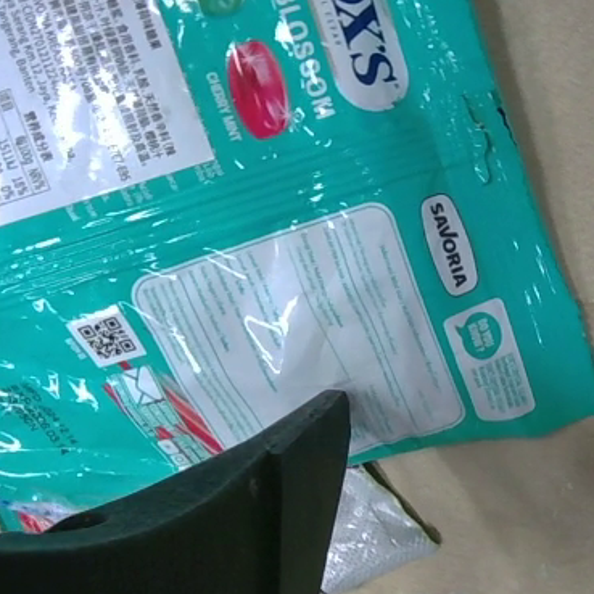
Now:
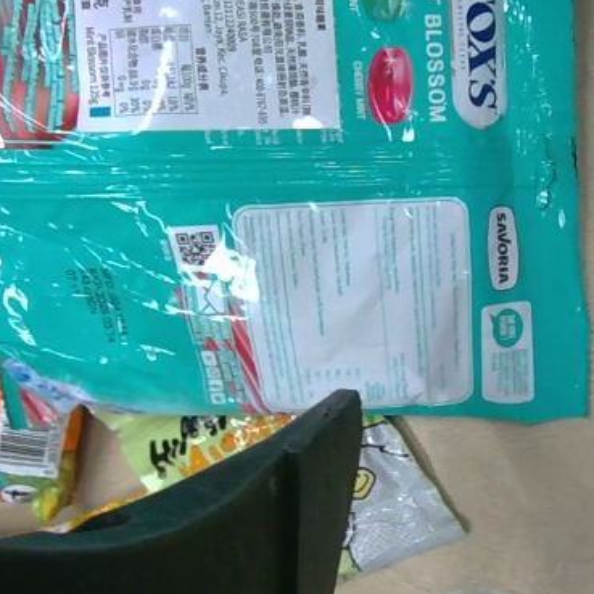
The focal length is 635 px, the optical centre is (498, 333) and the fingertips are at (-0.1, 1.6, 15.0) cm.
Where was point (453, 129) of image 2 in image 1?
[347, 121]
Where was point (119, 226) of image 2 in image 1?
[19, 335]
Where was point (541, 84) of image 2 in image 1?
[437, 33]
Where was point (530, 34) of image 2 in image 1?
out of view
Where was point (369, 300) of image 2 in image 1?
[313, 342]
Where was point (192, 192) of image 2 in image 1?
[77, 278]
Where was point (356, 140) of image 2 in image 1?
[238, 167]
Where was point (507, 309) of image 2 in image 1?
[476, 314]
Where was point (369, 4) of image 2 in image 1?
out of view
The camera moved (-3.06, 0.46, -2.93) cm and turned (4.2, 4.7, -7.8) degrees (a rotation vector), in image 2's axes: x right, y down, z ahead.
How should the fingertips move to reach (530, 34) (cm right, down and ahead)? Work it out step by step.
In image 1: out of view, so can't triangulate
Estimated depth ≈ 15.6 cm
Right of the camera = (x - centre x) × depth / focal length = (530 - 498) × 15.6 / 635 = 0.8 cm
Down from the camera = (y - centre y) × depth / focal length = (34 - 333) × 15.6 / 635 = -7.3 cm
From the fingertips = (right, down, depth) - fingertips = (0.8, -7.3, 15.6) - (-0.1, 1.6, 15.0) = (0.9, -8.9, 0.6) cm
Would closing now pinch that exact spot? no
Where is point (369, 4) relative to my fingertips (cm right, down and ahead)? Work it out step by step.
In image 1: out of view, so can't triangulate
Estimated depth ≈ 15.1 cm
Right of the camera = (x - centre x) × depth / focal length = (369 - 498) × 15.1 / 635 = -3.1 cm
Down from the camera = (y - centre y) × depth / focal length = (4 - 333) × 15.1 / 635 = -7.8 cm
From the fingertips = (right, down, depth) - fingertips = (-3.1, -7.8, 15.1) - (-0.1, 1.6, 15.0) = (-3.0, -9.4, 0.1) cm
Would closing now pinch that exact spot? no
